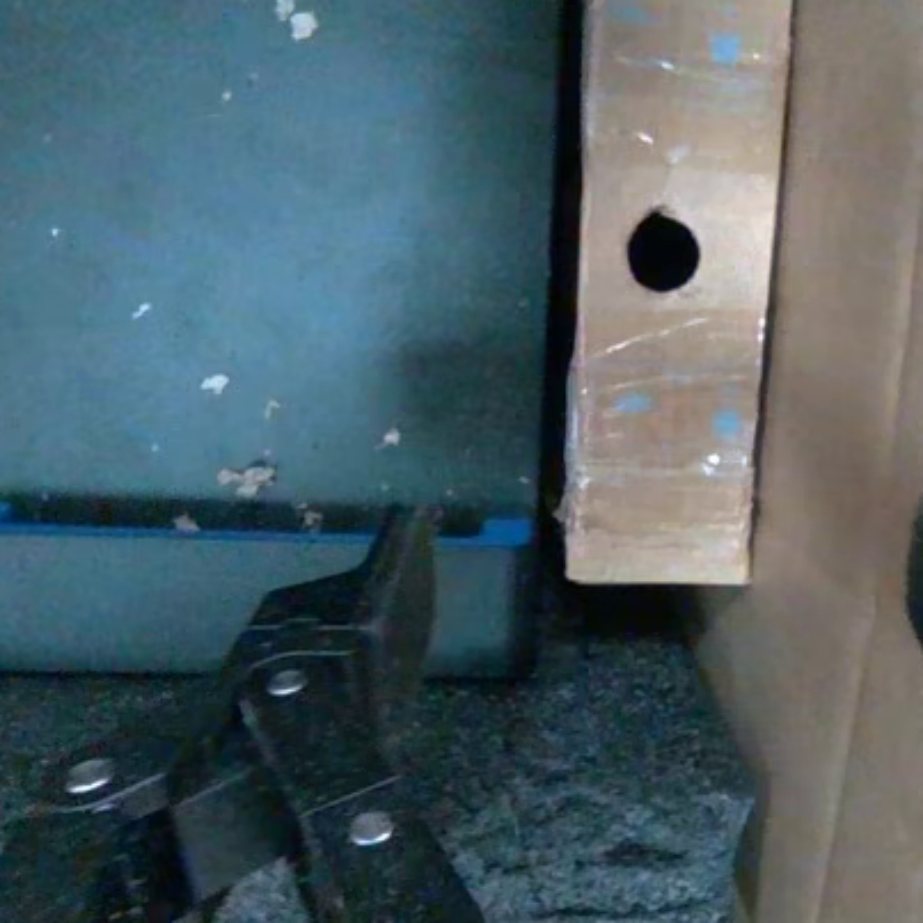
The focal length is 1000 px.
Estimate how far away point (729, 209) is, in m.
0.21
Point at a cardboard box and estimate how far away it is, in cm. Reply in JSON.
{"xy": [683, 33], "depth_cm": 20.5}
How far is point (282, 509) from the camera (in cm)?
25.4
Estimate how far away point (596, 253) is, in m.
0.21
